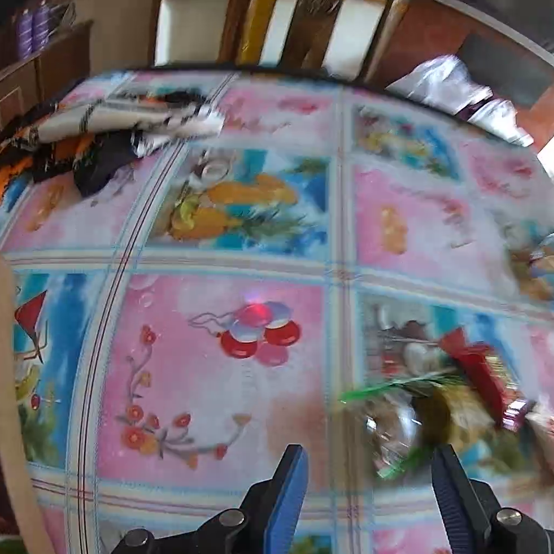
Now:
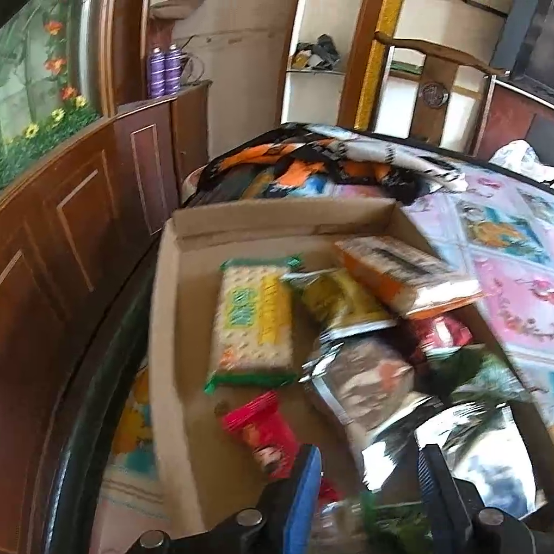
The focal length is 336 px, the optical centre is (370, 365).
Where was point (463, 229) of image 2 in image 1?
[157, 214]
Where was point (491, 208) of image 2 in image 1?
[261, 148]
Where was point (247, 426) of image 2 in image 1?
out of view
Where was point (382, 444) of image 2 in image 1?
out of view
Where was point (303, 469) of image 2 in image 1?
out of view
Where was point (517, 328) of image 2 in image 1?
[145, 443]
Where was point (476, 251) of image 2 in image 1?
[147, 262]
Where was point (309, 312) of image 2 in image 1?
out of view
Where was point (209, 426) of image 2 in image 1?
out of view
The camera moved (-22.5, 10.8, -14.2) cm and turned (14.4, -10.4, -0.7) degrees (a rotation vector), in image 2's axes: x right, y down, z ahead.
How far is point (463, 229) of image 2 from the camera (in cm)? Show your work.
In image 1: (157, 214)
Lens distortion: too large to triangulate
Depth by eye ≈ 37.1 cm
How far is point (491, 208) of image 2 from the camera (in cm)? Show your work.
In image 1: (261, 148)
Lens distortion: too large to triangulate
Depth by eye ≈ 43.3 cm
